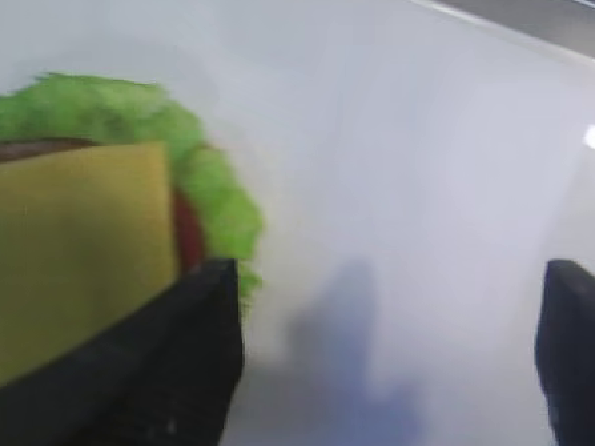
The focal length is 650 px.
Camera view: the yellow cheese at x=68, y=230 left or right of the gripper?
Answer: Left.
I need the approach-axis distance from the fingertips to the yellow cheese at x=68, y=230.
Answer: 0.069 m.
